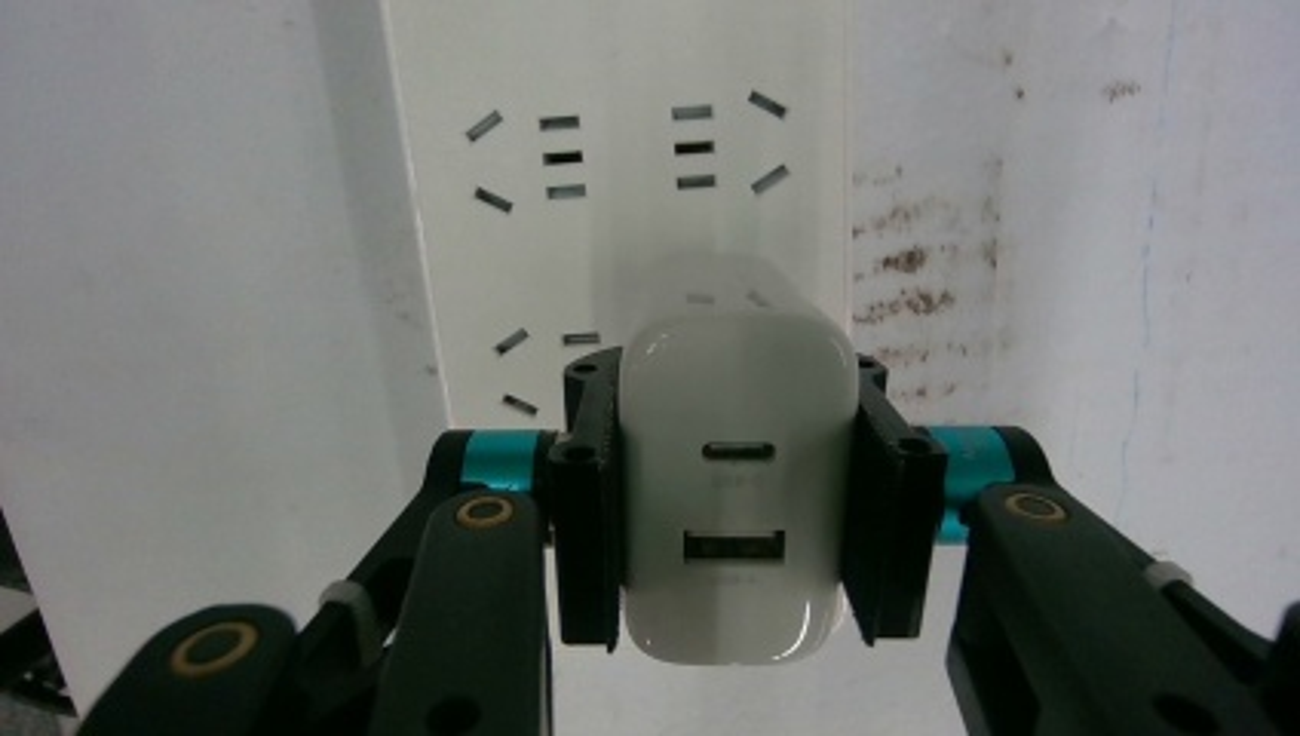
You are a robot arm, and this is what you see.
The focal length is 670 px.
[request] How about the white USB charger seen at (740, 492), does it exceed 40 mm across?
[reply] No
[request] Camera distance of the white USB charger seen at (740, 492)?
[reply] Approximately 8.8 cm.
